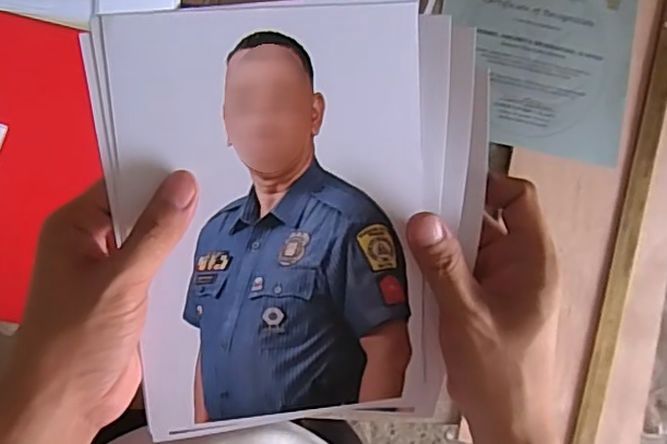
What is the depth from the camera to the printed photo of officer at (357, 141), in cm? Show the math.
Edge pixels: (257, 8), (257, 424)
Actual size across the view ≈ 20.7 cm
Size in the image = 424 - 8 = 416 px
Focal length ≈ 610 px
Distance = focal length * actual size / size in the image = 610 * 20.7 / 416 = 30.4 cm
